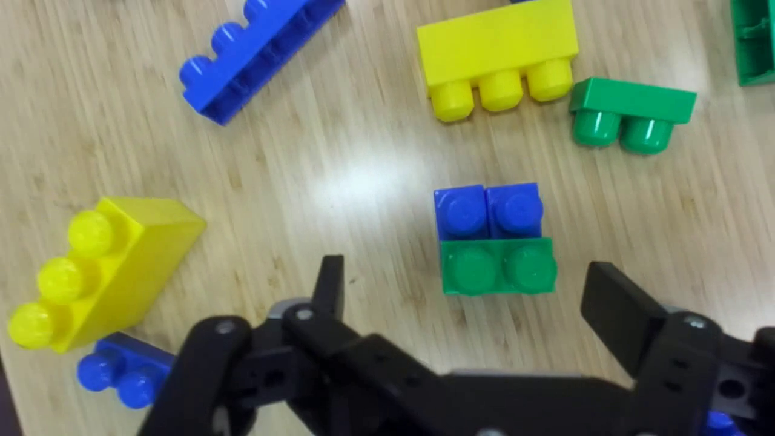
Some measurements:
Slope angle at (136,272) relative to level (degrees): 89
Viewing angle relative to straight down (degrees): 7
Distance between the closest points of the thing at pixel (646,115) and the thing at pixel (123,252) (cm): 26.2
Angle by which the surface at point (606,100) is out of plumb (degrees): 80
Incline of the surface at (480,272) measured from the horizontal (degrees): 6
